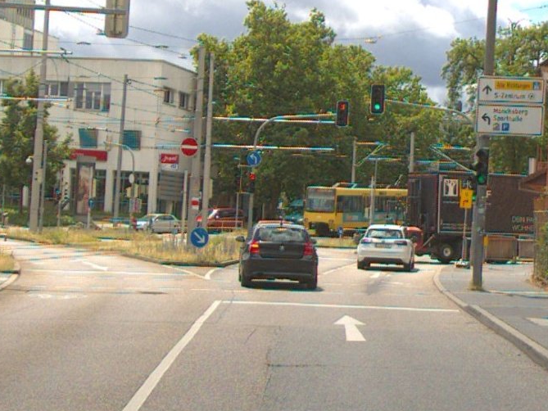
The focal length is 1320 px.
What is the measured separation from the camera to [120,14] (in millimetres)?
29444

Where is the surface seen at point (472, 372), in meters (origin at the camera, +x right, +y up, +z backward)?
(2.05, -1.64, -13.57)

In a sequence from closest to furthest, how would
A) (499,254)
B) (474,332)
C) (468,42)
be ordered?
(474,332) → (499,254) → (468,42)

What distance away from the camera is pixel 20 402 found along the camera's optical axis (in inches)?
426

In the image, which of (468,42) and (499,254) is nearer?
(499,254)

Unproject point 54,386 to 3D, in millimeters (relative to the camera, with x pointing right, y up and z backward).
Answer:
(-1903, -1508, -11614)

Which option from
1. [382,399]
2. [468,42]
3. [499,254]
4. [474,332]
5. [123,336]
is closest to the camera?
[382,399]

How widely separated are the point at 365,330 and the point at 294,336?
66.8 inches

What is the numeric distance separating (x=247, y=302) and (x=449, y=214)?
104 ft

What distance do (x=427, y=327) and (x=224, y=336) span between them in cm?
390

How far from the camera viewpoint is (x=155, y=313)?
20089 millimetres

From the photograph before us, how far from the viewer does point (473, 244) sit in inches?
1920

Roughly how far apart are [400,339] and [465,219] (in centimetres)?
3833

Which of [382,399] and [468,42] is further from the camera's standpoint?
[468,42]

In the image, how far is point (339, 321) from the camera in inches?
793

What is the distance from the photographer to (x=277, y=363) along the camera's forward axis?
545 inches

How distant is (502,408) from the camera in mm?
10866

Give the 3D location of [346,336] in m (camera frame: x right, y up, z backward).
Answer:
(0.96, -1.63, -17.28)

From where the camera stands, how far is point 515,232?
183 feet

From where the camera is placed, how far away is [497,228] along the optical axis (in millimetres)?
55573

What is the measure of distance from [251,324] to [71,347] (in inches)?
173

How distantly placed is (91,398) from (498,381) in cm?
411
